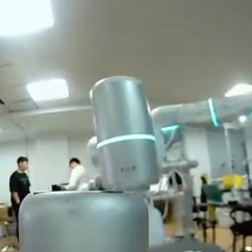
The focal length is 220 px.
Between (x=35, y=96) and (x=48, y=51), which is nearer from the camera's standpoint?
(x=48, y=51)

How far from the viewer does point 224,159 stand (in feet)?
16.216

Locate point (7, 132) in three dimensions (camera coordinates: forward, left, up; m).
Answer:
(4.506, 2.648, -0.060)

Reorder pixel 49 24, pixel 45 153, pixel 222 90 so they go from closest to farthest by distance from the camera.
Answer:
pixel 49 24 < pixel 222 90 < pixel 45 153

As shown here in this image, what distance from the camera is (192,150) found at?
5.043 meters

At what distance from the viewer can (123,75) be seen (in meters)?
3.326

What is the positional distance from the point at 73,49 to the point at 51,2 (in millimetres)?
834

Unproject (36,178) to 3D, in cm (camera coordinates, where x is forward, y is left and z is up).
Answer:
(454.0, 198.4, -113.8)

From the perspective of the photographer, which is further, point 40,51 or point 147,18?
point 40,51

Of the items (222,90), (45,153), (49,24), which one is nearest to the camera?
(49,24)

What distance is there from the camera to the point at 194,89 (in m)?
4.036

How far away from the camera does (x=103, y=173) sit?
343 millimetres

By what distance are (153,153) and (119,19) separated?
83.77 inches

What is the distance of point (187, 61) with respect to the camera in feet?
10.121

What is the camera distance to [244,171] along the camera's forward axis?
4590 millimetres

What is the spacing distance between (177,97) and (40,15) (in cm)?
316.7

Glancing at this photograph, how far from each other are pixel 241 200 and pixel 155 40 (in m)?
2.028

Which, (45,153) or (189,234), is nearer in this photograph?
(189,234)

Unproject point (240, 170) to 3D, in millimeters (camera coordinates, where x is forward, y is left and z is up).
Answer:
(4601, -2687, -866)

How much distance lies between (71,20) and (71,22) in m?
0.032

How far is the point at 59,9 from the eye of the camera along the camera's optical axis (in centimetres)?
182.8

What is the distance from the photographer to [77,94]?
12.229ft

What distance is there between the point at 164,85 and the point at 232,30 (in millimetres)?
1692
